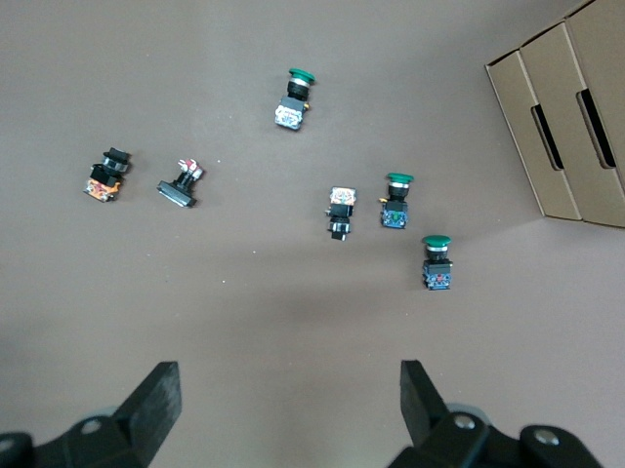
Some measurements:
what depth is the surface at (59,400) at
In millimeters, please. Looks like 622 millimeters.
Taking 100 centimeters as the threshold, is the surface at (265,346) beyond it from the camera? No.
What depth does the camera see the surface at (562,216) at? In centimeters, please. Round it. The camera is 53 centimeters from the surface at (562,216).
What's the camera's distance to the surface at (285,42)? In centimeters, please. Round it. Somewhere near 54 centimeters.
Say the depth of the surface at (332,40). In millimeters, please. The camera is 538 millimeters from the surface at (332,40).
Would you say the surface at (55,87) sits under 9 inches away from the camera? No.
